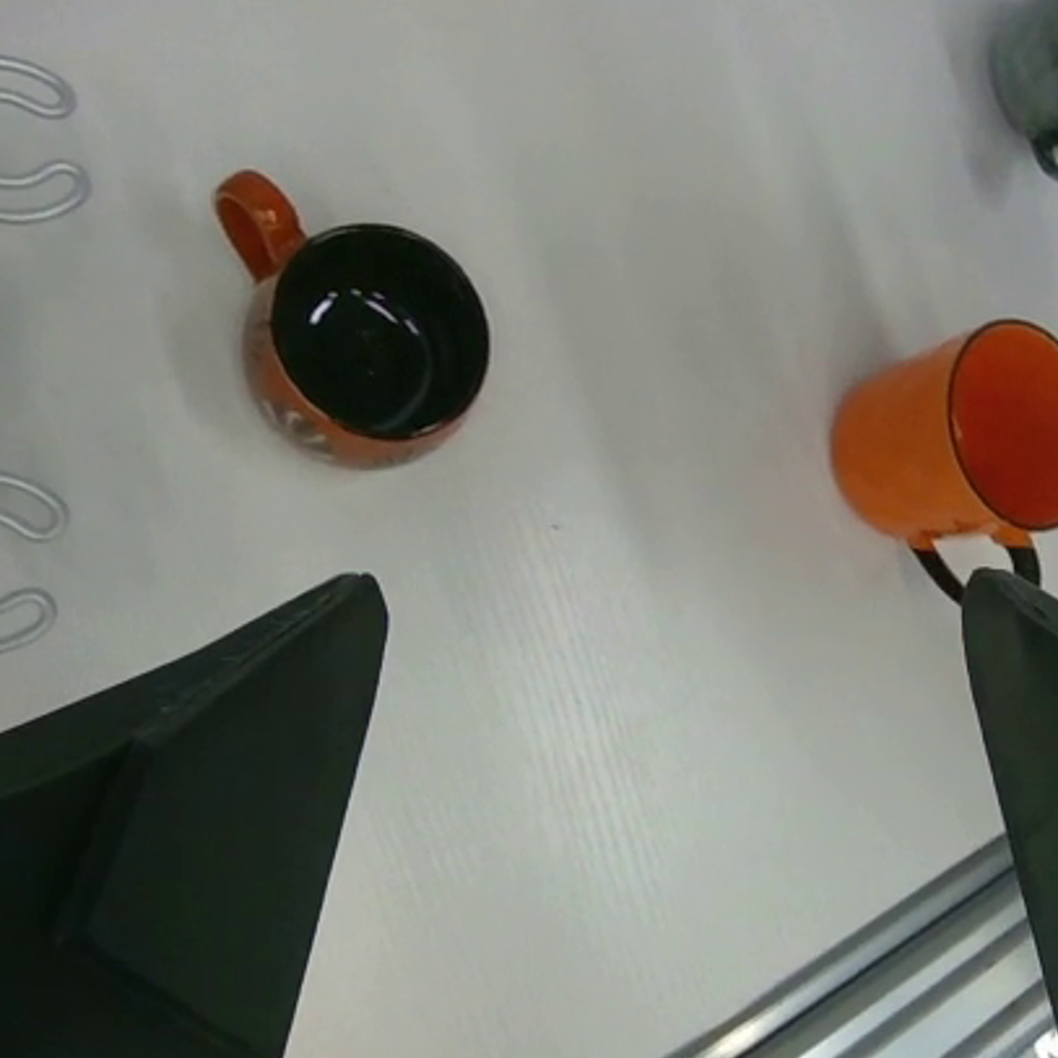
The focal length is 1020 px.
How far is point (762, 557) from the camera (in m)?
0.450
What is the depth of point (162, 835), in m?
0.087
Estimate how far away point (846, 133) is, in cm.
51.1
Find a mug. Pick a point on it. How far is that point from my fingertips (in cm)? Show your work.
Where the fingertips would meet: pixel (669, 597), depth ≈ 14.9 cm
Mug: pixel (370, 321), depth ≈ 37.2 cm
Forward = object depth - fingertip depth = 37.2 - 14.9 = 22.3 cm
Right of the fingertips ≈ -10.8 cm
Down from the fingertips ≈ -7.3 cm
Straight-line distance = √(forward² + right² + down²) = √(22.3² + (-10.8)² + (-7.3)²) = 25.8 cm
